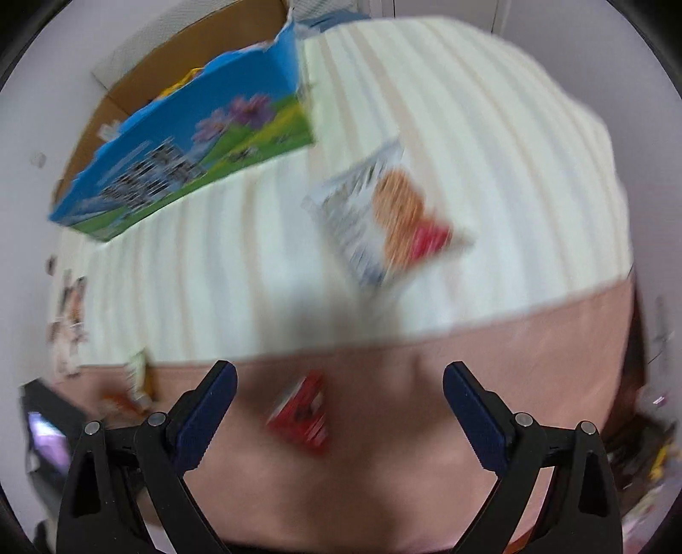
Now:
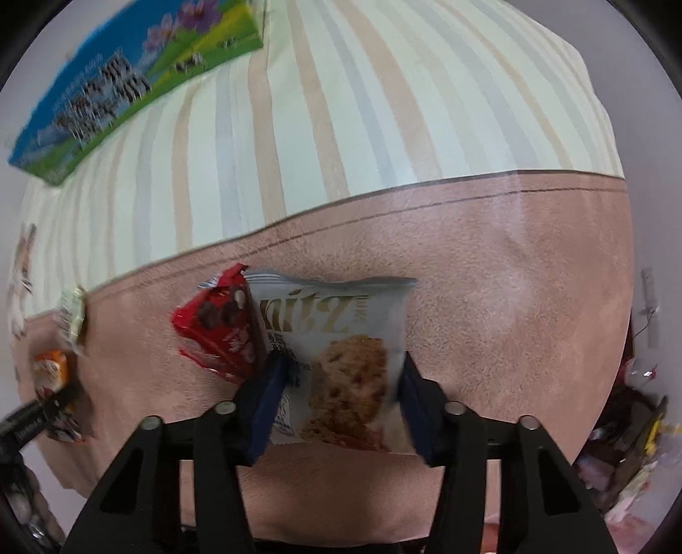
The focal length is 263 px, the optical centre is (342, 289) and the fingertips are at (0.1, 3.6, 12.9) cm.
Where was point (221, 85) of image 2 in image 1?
[282, 188]
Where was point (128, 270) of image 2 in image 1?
[210, 358]
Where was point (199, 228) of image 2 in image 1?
[279, 338]
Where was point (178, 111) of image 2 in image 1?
[241, 206]
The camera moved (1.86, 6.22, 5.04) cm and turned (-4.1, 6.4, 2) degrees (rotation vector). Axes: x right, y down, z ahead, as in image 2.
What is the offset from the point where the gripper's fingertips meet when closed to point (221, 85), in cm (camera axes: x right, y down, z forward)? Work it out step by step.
In image 1: (282, 188)
Lens distortion: too large to triangulate
Depth: about 14.3 cm
Right of the camera: about -9.5 cm
Down from the camera: about -16.1 cm
From the fingertips = (right, down, depth) - fingertips = (-9.5, -16.1, 14.3) - (0.1, 3.6, 12.9) = (-9.6, -19.7, 1.4) cm
If I closed now, would that point be between the fingertips? no
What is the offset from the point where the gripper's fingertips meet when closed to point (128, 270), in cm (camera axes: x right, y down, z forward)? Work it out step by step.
In image 1: (210, 358)
Lens distortion: too large to triangulate
Depth: about 14.1 cm
Right of the camera: about -15.2 cm
Down from the camera: about -1.4 cm
From the fingertips = (right, down, depth) - fingertips = (-15.2, -1.4, 14.1) - (0.1, 3.6, 12.9) = (-15.3, -5.0, 1.2) cm
If I closed now, would that point be between the fingertips? no
